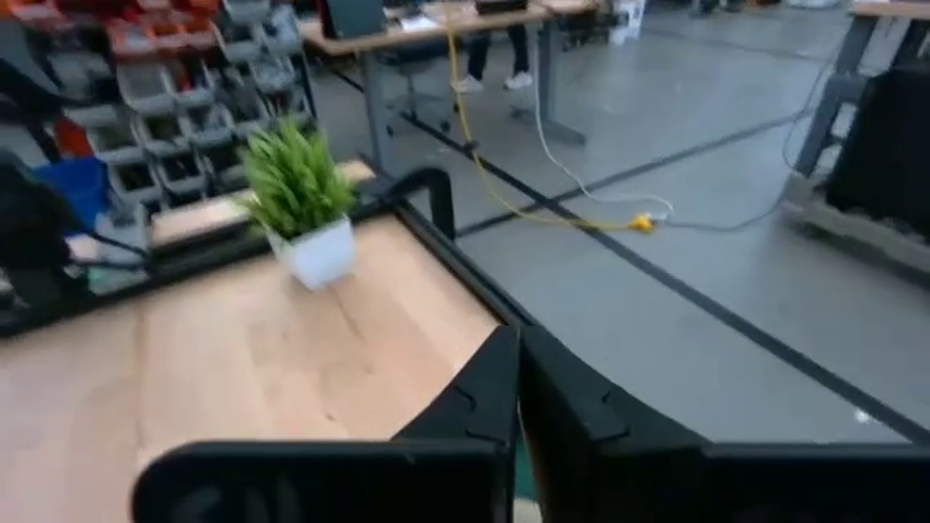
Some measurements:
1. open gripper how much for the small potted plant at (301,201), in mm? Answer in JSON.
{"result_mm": 86}
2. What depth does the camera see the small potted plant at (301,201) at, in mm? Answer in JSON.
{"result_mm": 435}
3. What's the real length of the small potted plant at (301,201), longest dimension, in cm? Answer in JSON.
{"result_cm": 16.1}
